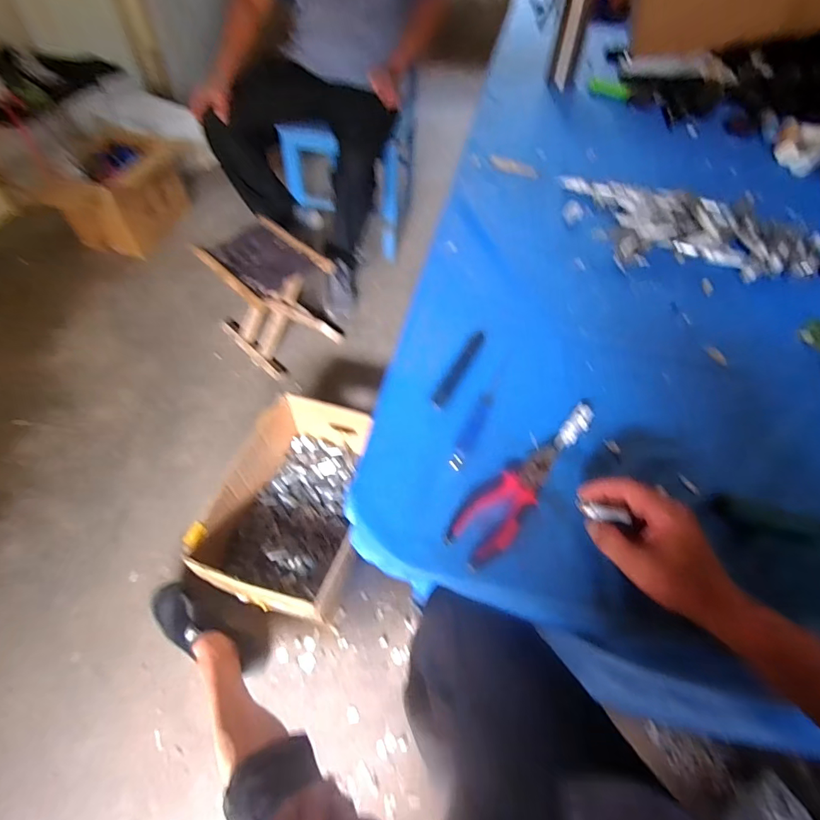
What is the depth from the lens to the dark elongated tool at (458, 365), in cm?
57.1
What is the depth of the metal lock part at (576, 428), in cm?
52.3
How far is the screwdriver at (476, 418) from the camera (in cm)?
52.9
